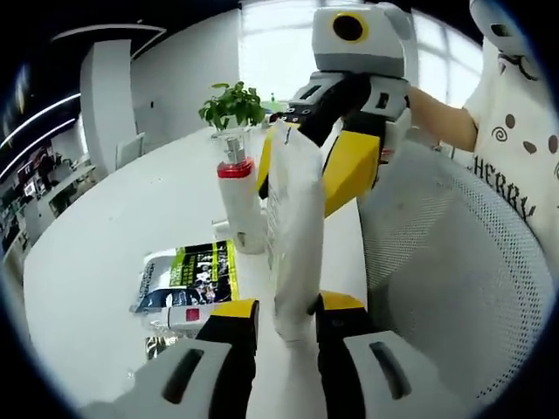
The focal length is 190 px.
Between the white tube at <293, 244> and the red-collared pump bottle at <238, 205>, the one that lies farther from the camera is the red-collared pump bottle.
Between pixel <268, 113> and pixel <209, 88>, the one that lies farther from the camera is pixel <209, 88>.
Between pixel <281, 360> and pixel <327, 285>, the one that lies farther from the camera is pixel <327, 285>.
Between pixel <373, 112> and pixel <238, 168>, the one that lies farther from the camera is pixel <238, 168>.
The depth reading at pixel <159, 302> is 175 mm.
